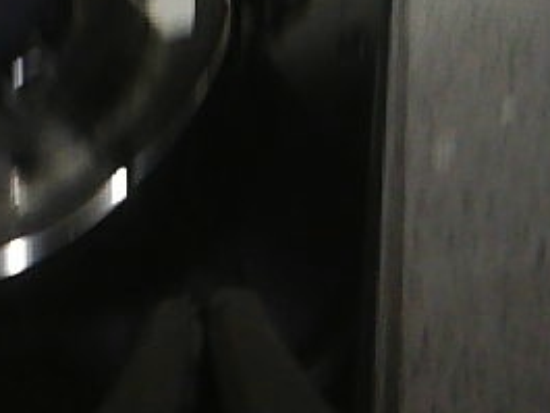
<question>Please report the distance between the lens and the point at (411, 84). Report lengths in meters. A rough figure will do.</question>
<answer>Approx. 0.30 m</answer>
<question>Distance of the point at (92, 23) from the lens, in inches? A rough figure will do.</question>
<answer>Approx. 13 in</answer>
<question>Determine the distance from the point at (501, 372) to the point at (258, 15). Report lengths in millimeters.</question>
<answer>Approx. 168 mm</answer>
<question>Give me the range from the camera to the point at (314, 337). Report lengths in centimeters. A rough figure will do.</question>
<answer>Approx. 25 cm</answer>
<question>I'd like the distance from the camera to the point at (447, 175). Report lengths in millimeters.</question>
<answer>Approx. 269 mm</answer>
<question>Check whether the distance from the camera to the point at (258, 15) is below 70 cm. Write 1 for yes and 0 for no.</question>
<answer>1</answer>
